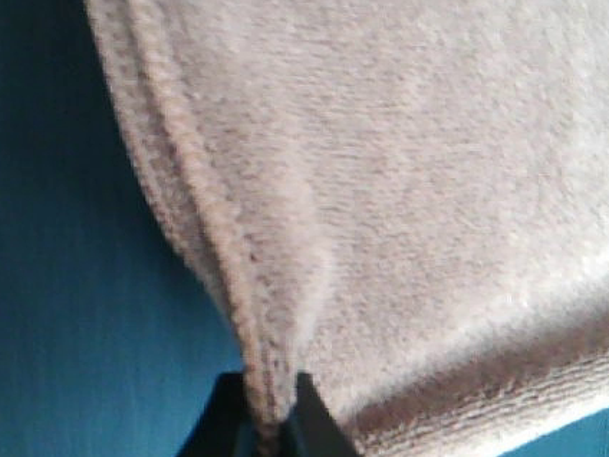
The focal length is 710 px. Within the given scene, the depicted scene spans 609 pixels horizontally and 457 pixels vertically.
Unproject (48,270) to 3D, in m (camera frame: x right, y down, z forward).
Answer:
(-0.048, 0.008, 0.131)

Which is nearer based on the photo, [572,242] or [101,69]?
[101,69]

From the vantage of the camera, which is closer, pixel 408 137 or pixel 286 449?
pixel 286 449

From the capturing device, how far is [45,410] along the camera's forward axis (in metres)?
0.140

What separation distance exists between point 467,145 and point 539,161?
2.2cm

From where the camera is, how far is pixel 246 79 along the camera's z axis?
0.459ft

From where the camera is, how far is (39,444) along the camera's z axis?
5.54 inches

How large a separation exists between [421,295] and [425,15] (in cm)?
6.2

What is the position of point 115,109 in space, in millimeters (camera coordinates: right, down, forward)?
(-35, -22, 130)

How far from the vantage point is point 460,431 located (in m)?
0.170

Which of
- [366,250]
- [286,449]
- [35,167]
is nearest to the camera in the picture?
[286,449]

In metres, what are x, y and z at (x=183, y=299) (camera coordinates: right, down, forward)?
(-0.026, 0.015, 0.148)

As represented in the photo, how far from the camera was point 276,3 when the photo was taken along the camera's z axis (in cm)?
14.2

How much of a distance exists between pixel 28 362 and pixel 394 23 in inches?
4.05

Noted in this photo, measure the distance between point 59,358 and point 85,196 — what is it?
3.3 cm

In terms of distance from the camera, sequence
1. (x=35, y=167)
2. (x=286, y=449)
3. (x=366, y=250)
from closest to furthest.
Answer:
(x=286, y=449) → (x=35, y=167) → (x=366, y=250)

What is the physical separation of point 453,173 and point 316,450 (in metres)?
0.092

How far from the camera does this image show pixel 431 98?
0.531ft

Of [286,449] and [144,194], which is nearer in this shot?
[286,449]

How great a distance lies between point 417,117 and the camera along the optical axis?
0.161m

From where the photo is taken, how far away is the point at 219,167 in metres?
0.137

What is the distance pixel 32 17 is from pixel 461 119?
0.313 feet

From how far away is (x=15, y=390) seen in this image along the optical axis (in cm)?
13.5
